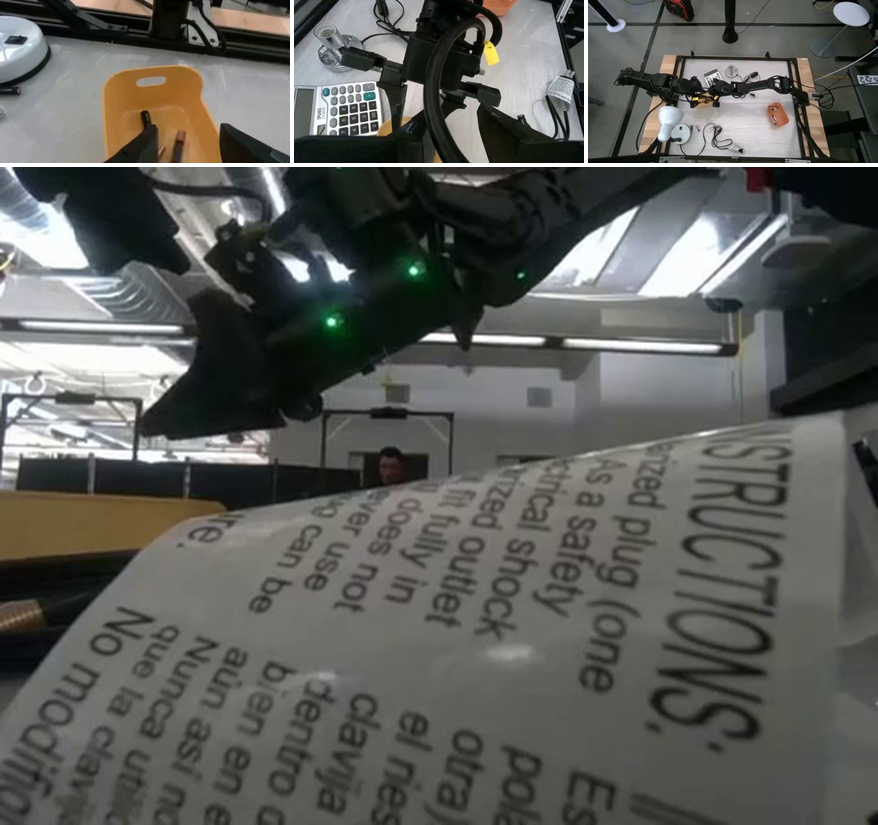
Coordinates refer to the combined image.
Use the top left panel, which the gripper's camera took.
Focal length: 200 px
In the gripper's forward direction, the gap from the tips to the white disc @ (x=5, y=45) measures 0.16 m.
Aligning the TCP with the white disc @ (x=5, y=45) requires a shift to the left.
